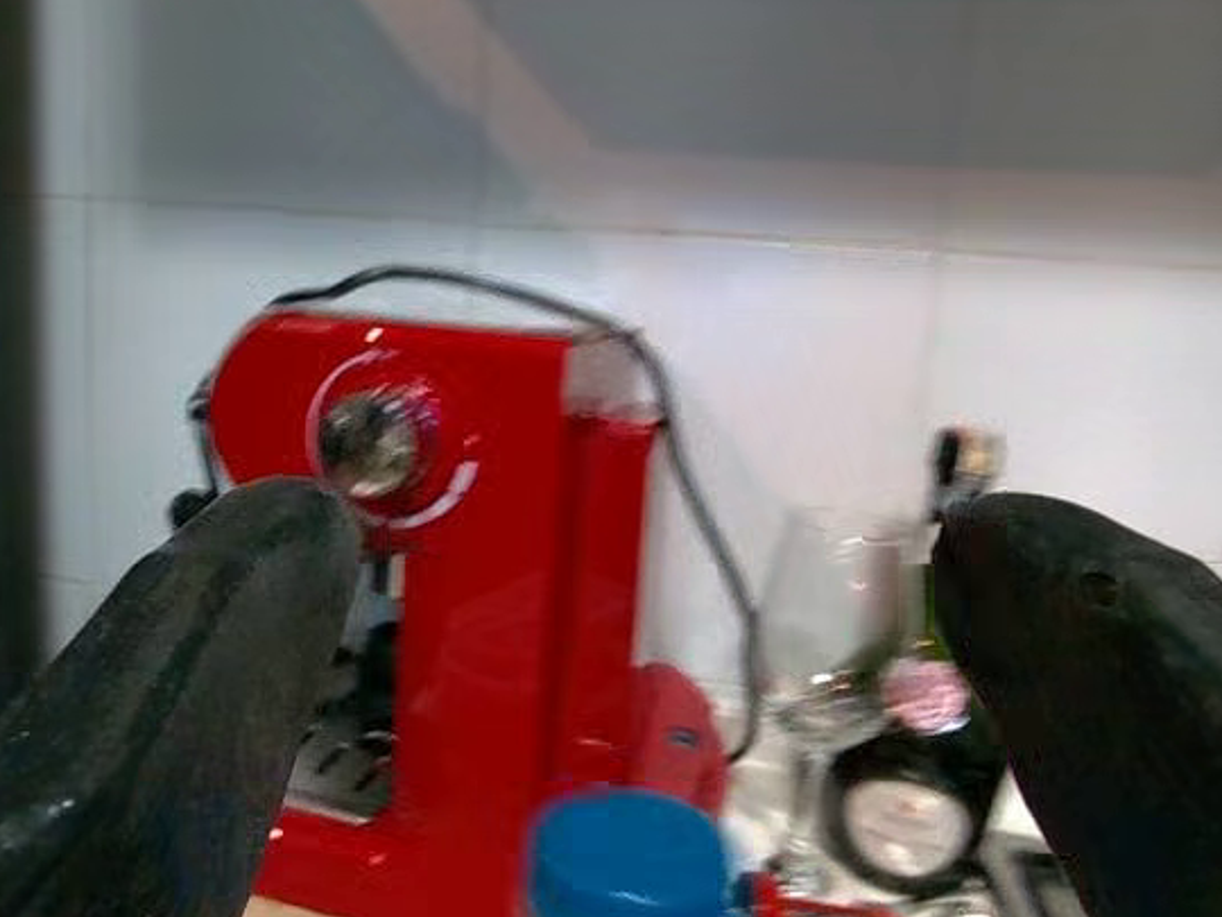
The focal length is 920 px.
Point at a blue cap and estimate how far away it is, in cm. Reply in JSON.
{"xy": [627, 879], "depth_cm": 13.0}
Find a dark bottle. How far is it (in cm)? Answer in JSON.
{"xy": [915, 784], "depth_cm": 44.2}
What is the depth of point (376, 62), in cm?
59.0
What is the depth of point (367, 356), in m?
0.390
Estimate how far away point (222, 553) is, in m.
0.074
